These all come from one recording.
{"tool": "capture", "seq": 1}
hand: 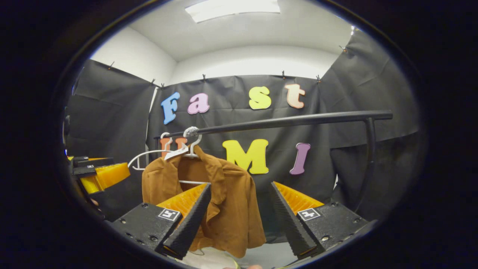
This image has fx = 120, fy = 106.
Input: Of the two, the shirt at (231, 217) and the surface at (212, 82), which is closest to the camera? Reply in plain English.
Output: The shirt at (231, 217) is closer.
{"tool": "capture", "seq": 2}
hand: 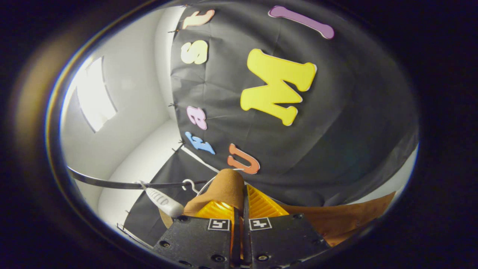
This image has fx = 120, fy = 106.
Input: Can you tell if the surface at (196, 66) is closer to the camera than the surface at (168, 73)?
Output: yes
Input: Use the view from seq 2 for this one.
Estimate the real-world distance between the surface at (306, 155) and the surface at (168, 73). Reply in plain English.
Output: Just about 197.1 cm.
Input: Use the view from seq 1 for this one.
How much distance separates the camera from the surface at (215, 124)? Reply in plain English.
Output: 94.9 cm from the camera.
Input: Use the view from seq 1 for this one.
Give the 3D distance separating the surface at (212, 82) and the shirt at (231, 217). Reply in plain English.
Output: About 118.5 cm apart.
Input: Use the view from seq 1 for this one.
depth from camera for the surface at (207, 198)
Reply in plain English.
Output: 12.3 cm, roughly.
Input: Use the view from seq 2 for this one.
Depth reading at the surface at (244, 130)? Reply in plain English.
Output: About 70.8 cm from the camera.
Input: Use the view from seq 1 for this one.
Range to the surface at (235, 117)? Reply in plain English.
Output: Around 95.3 cm.
